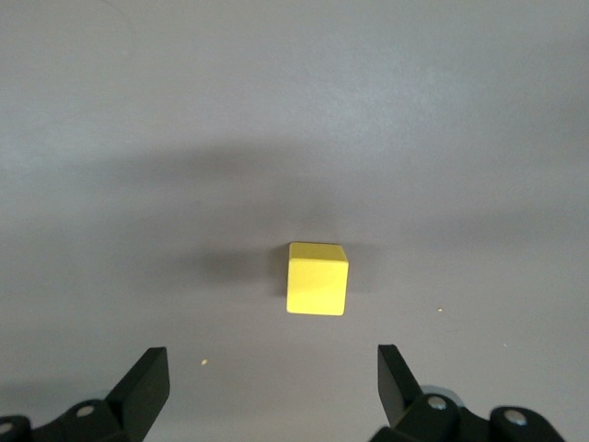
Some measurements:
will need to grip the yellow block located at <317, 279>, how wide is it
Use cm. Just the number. 5.2
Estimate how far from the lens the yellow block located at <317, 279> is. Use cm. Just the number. 30.4
